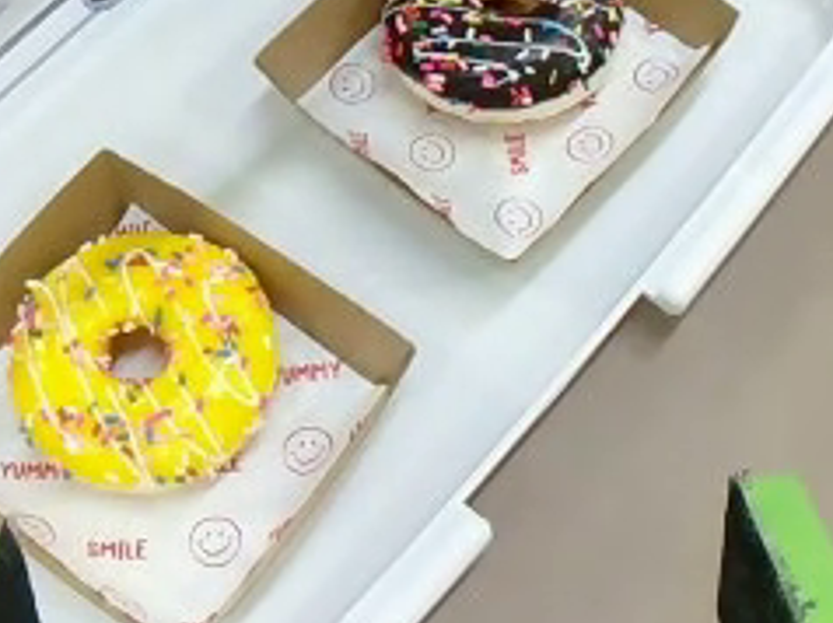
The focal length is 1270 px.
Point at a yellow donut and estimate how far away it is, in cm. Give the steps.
Position in the image: (120, 432)
Edge pixels: (12, 362), (278, 362)
Span in pixels = 278 − 12 = 266 px
Real span ≈ 9.2 cm
Depth = focal length × real span ÷ span in pixels = 1270 × 9.2 ÷ 266 = 43.9 cm
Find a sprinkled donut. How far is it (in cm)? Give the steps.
Position in the image: (502, 5)
Edge pixels: (383, 14), (621, 14)
Span in pixels = 621 − 383 = 238 px
Real span ≈ 9.1 cm
Depth = focal length × real span ÷ span in pixels = 1270 × 9.1 ÷ 238 = 48.6 cm
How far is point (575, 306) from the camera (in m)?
0.447
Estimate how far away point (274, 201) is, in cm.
48.1
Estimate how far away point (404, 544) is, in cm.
40.7
